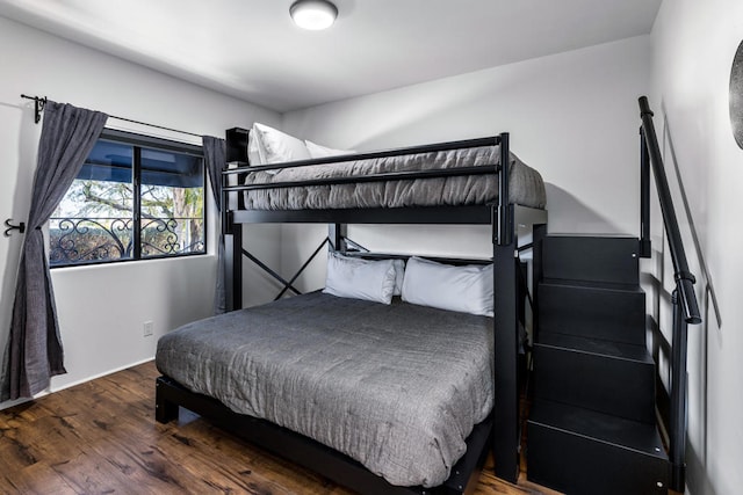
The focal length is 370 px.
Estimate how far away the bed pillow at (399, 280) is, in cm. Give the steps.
Edges: (399, 258), (399, 296)
True size ≈ 32.3 cm
Size in pixels = 296 − 258 = 38 px
Depth = focal length × true size / size in pixels = 370 × 32.3 / 38 = 314.5 cm
